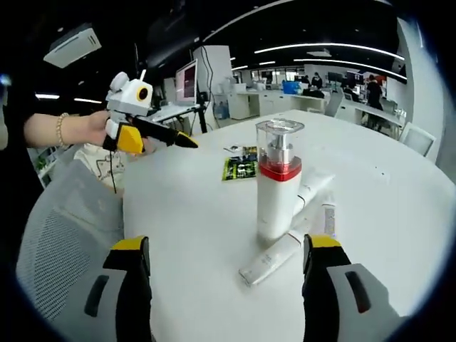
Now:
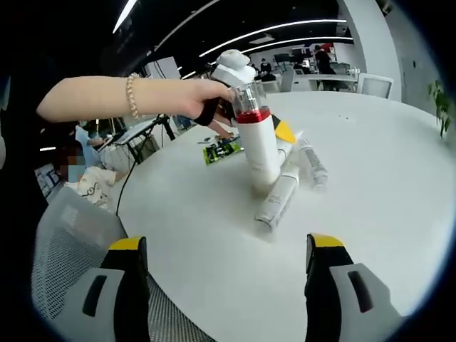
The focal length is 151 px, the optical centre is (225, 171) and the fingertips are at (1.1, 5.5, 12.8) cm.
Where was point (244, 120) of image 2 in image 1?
[267, 172]
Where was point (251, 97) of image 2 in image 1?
[284, 146]
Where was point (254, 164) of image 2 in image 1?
[263, 217]
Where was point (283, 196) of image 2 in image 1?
[276, 259]
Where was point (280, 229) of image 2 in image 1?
[260, 289]
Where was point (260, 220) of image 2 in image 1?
[242, 276]
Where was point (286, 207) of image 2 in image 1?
[276, 272]
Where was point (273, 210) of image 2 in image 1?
[259, 271]
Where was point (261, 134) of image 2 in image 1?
[280, 194]
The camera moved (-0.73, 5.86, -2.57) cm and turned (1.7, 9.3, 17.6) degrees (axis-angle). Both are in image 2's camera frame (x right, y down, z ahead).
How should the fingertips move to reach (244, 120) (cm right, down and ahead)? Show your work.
Match in image 1: (267, 172)
Lens distortion: small
Corrected for the turn = (267, 172) rotated by (-1.7, -9.3, -17.6) degrees = (241, 168)
Shift in y = 168 - 120 = 48 px
Pixels from centre = 168 - 171 = -3 px
Depth = (focal length * move down - pixels from centre * move ahead) / shift = (151 * 5.86 - (-3) * (-2.57)) / 48 = (884.86 - 7.71) / 48 = 877.15 / 48 = 18.3 cm
Right of the camera: about 2.4 cm
Down from the camera: about -6.5 cm
From the fingertips = (right, down, depth) - fingertips = (2.4, -6.5, 18.3) - (1.1, 5.5, 12.8) = (1.3, -12.0, 5.5) cm
Is that point where the fingertips would close? no
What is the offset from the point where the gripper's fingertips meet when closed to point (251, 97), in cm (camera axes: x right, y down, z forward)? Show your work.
Match in image 1: (284, 146)
Lens distortion: too large to triangulate
Estimated depth: about 16.2 cm
Right of the camera: about 3.1 cm
Down from the camera: about -8.8 cm
From the fingertips = (right, down, depth) - fingertips = (3.1, -8.8, 16.2) - (1.1, 5.5, 12.8) = (2.0, -14.3, 3.4) cm
Is that point where the fingertips would close? no
